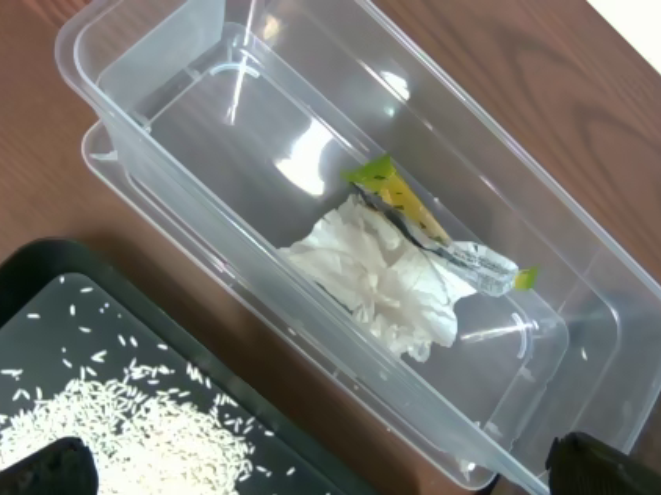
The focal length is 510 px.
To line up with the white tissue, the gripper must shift right.
